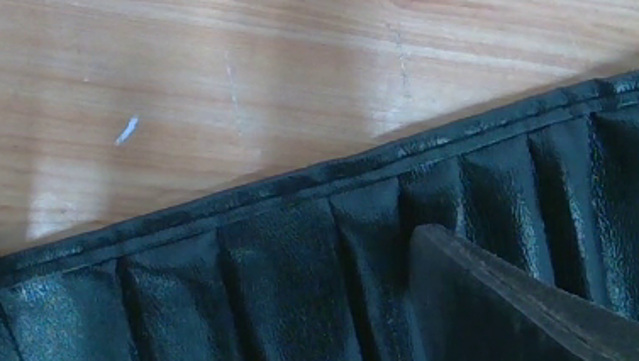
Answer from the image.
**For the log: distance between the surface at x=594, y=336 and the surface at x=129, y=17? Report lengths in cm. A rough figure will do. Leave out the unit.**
10

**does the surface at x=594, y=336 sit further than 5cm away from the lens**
yes

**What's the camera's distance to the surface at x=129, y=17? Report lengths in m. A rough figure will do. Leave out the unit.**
0.14

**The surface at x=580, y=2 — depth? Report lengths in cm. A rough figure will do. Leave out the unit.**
16

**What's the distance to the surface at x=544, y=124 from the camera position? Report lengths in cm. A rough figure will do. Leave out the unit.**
16

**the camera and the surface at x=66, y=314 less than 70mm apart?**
no

